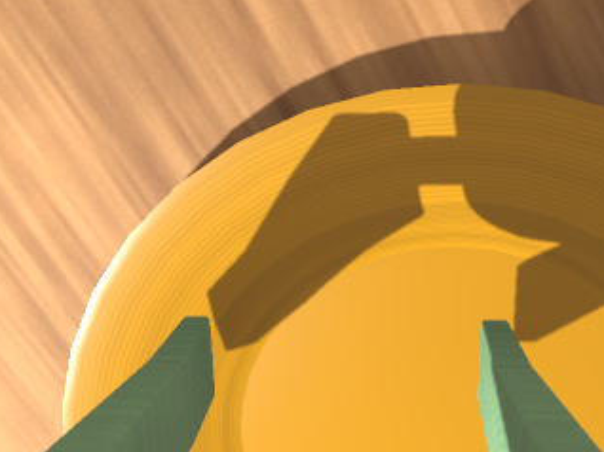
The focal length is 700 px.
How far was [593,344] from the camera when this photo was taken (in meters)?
0.169

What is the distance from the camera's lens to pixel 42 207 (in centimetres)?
17.8

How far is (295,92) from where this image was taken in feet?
0.524

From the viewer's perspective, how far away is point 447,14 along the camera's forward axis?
0.149 m

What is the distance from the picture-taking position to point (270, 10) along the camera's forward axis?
154 mm

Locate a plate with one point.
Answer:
[397,289]

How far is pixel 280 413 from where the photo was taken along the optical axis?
18.7 centimetres

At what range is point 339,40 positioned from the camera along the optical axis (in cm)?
15.4

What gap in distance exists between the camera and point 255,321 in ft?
0.575
